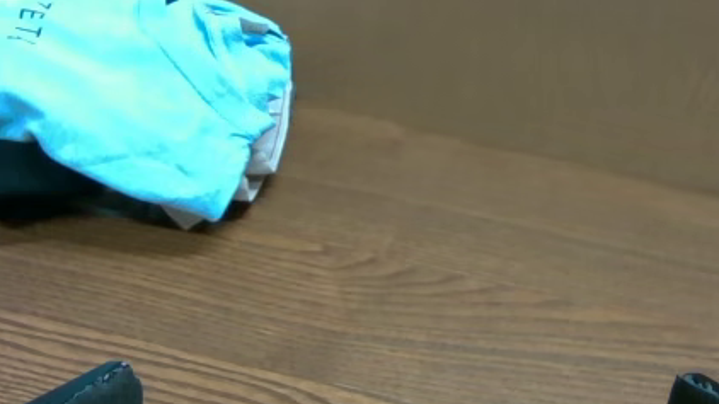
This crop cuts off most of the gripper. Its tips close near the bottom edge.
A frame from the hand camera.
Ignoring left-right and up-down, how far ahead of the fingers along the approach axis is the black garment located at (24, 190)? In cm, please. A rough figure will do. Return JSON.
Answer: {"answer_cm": 22}
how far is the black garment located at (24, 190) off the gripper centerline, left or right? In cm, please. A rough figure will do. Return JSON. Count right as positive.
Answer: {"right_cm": -23}
